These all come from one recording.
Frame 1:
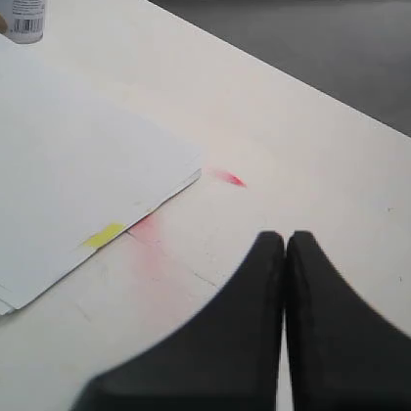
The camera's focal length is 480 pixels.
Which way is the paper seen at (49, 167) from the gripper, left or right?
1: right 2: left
2

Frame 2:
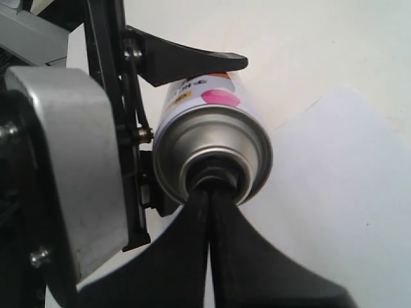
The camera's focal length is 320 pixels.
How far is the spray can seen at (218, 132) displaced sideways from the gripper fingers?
right 4mm

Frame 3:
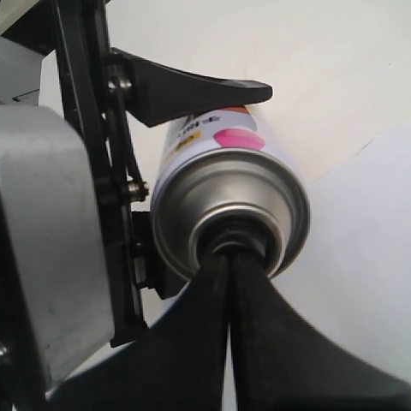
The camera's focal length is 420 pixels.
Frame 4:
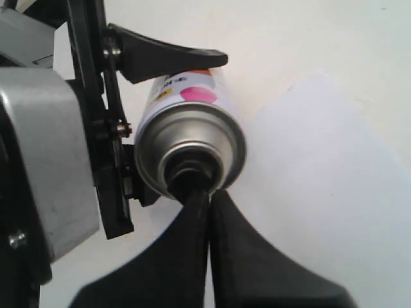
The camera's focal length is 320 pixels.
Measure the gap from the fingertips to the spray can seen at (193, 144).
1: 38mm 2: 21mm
1

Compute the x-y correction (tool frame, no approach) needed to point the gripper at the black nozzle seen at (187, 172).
left 9mm, up 15mm

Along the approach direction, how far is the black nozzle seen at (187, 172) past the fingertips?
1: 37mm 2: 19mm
2

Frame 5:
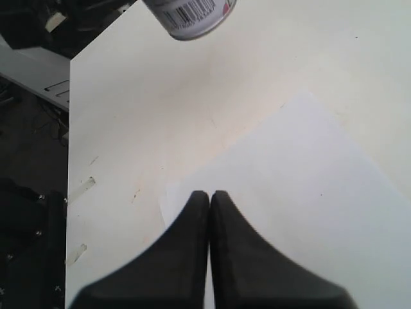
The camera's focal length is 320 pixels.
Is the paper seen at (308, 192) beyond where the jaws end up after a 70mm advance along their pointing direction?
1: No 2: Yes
2

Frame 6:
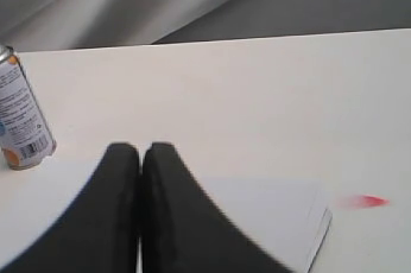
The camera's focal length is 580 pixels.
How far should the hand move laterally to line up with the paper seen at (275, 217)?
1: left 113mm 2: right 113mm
2

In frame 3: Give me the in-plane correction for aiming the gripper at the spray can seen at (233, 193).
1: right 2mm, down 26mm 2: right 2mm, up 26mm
2

